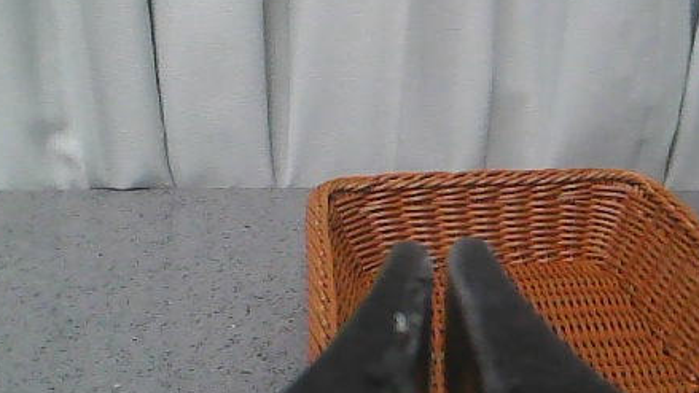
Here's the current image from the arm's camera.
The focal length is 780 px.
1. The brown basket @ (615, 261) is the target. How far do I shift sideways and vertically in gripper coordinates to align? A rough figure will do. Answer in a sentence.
Move the gripper 126 millimeters right and 211 millimeters down.
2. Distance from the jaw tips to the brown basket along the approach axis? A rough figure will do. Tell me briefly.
Still 365 millimeters.
